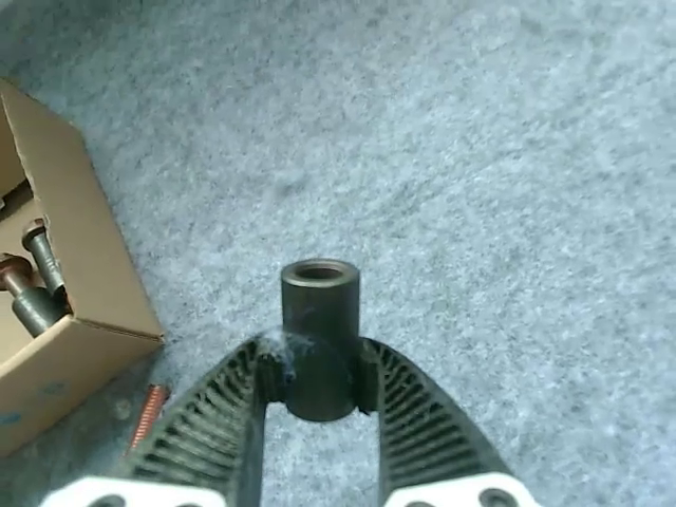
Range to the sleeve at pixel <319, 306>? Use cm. The sleeve at pixel <319, 306> sits about 9.9 cm away.
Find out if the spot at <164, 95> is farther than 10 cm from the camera yes
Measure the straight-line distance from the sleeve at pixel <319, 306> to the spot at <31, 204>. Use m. Close to 0.241 m.
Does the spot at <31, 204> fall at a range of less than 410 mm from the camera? yes
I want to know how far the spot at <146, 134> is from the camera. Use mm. It's about 258 mm away.
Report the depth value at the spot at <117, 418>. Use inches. About 8.2 in from the camera.
